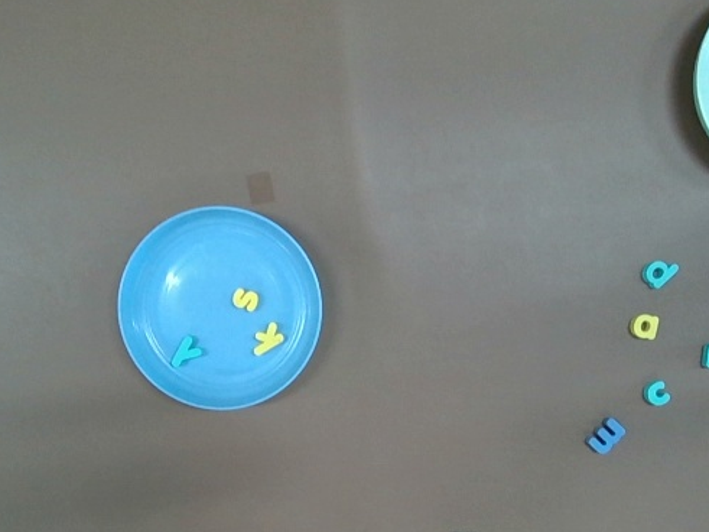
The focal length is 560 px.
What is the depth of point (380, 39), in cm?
54.3
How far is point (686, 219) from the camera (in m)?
0.57
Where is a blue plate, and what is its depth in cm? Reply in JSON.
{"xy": [192, 321], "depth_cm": 56.2}
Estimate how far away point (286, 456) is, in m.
0.58
